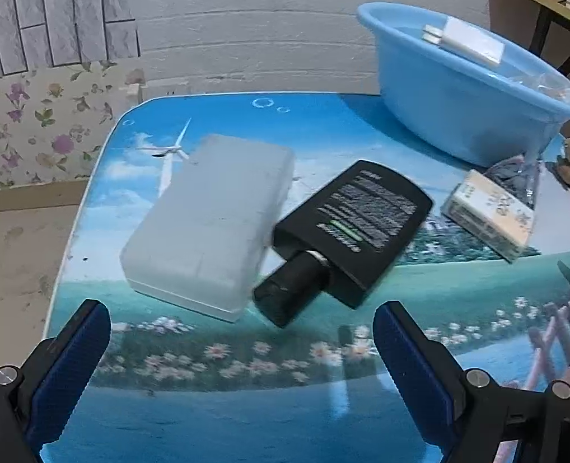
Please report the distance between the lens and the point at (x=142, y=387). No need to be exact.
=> 131 mm
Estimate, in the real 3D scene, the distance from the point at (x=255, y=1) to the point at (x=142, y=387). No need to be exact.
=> 731 mm
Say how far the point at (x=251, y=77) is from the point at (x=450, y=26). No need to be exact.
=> 639 mm
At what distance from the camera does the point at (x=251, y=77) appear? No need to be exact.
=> 749 mm
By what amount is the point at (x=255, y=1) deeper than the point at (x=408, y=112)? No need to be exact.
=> 339 mm
